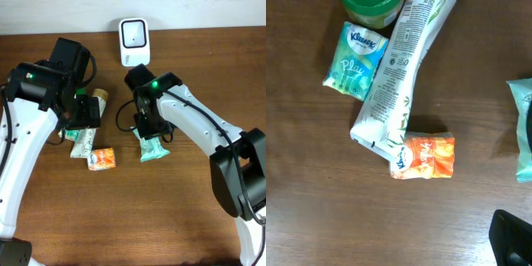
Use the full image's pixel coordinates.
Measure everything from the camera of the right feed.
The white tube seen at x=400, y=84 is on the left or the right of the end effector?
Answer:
right
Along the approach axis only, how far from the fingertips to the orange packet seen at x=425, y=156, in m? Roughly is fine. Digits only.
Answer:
0.18
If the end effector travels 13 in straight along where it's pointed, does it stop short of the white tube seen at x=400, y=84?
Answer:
Nope.
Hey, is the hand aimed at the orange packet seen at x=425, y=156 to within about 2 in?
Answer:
Nope.
